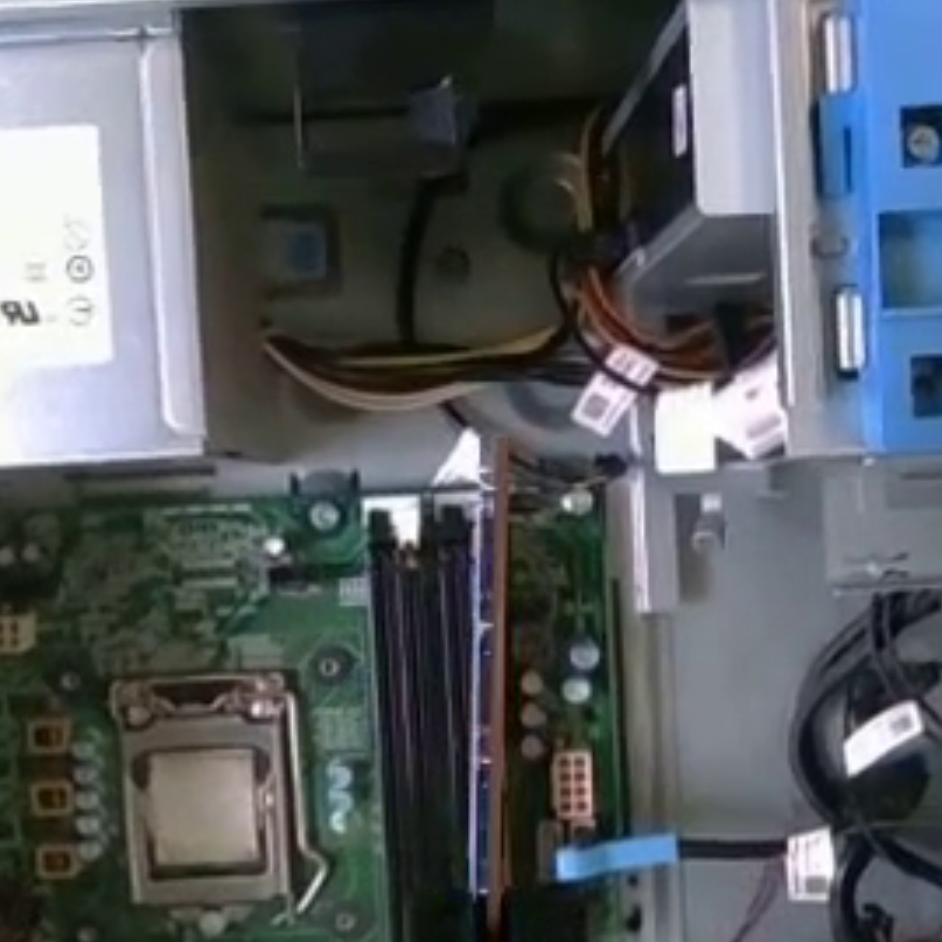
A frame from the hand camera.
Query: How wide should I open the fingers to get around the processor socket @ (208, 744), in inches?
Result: That'd be about 2.0 inches.
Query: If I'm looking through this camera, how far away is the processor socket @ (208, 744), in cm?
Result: Approximately 39.6 centimeters.
